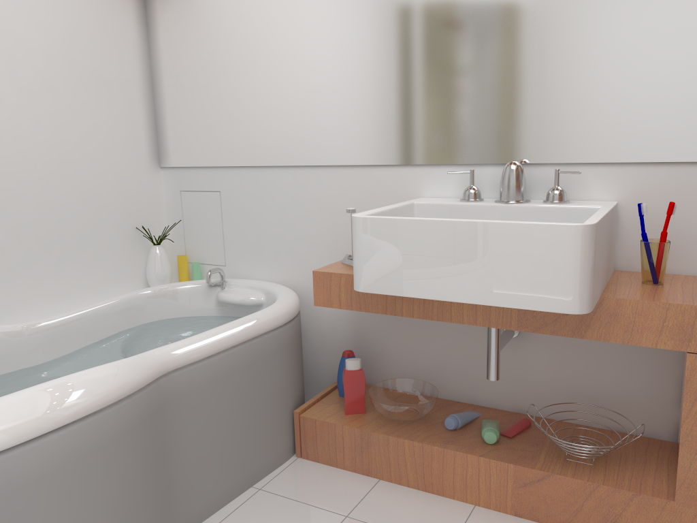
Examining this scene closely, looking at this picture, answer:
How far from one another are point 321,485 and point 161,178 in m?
1.56

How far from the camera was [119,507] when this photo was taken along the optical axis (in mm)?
1400

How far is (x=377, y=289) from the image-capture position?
1.70m

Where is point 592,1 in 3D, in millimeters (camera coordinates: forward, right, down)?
(1784, 721, -768)

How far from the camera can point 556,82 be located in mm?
1874

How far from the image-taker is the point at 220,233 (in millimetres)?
2670

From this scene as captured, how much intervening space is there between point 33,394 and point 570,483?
142cm

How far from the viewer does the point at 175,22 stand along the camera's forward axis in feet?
8.40

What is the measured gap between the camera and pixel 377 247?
168 cm

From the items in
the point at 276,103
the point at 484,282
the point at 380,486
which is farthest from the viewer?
the point at 276,103

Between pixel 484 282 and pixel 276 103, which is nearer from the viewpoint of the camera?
pixel 484 282

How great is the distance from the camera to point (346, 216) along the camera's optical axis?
92.1 inches

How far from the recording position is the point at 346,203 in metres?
2.33

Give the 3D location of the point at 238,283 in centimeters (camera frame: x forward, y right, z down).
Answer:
(253, -46, 9)

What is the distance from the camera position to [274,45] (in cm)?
234

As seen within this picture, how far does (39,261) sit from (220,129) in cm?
88

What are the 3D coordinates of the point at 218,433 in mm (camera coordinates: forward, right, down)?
(1875, -403, 534)

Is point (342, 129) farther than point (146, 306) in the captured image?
No

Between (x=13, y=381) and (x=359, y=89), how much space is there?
1.51 metres

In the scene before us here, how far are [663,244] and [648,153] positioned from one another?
0.30 meters

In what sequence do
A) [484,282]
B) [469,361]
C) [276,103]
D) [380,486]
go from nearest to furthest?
[484,282] → [380,486] → [469,361] → [276,103]

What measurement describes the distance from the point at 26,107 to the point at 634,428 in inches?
93.7

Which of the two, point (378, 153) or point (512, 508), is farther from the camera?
point (378, 153)
